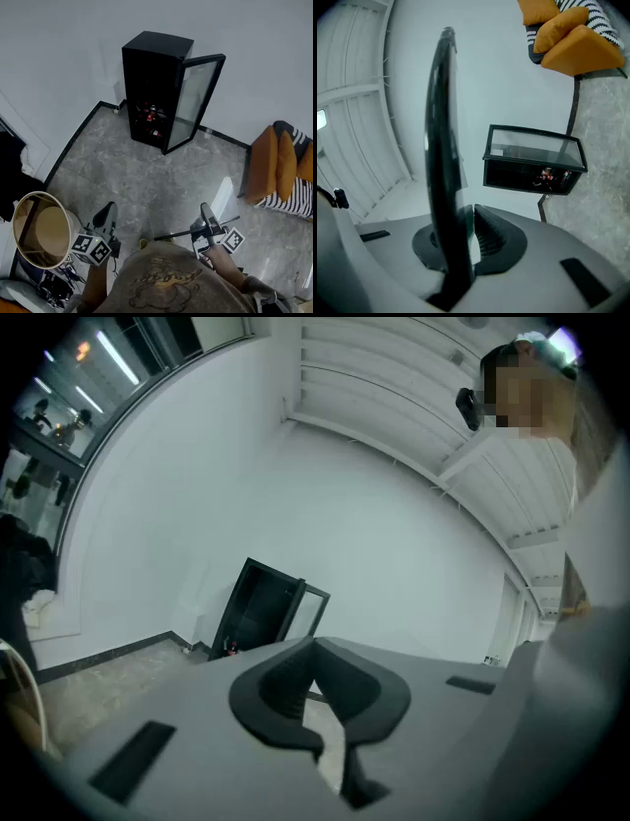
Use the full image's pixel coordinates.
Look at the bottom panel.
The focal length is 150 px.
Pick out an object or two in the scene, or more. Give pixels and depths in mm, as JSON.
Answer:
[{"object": "fridge", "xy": [261, 608], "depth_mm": 1112}]

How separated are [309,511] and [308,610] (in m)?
0.885

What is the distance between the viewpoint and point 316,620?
1.092 meters

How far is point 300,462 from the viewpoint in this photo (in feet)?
4.485

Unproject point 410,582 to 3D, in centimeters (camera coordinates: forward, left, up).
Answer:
(132.4, -95.1, -15.5)

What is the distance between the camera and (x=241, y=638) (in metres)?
1.079

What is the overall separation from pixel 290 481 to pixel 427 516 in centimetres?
155.9

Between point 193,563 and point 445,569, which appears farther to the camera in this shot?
point 445,569

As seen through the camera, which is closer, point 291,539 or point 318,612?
point 318,612

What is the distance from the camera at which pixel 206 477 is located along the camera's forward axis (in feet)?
2.954

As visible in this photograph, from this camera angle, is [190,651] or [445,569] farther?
[445,569]

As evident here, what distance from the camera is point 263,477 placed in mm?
1324

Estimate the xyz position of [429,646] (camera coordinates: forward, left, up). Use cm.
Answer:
(128.1, -127.3, -87.8)

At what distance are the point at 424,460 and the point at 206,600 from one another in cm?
278.9

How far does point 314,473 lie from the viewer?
1.364 metres

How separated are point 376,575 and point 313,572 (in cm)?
58.1

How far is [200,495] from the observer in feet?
3.078

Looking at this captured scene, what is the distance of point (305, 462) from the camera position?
1.370 metres
